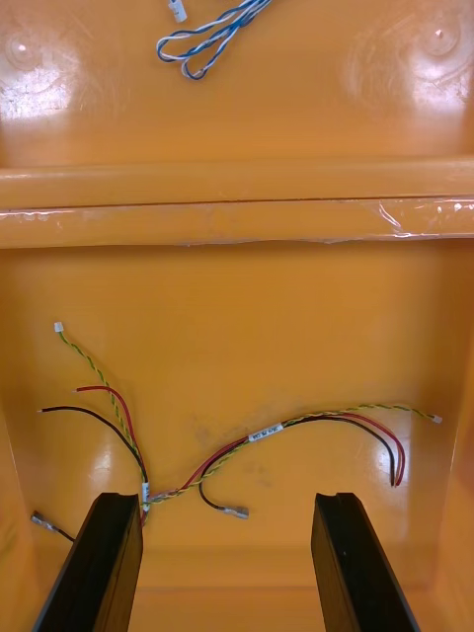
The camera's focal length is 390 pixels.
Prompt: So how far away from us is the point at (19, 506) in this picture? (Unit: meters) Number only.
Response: 0.272

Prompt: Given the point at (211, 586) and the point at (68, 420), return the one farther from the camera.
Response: point at (211, 586)

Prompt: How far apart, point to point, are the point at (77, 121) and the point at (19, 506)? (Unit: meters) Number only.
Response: 0.255

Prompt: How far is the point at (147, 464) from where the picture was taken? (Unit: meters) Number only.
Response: 0.265

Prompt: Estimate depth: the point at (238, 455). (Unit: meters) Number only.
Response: 0.263

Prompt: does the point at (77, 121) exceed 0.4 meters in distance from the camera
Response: no

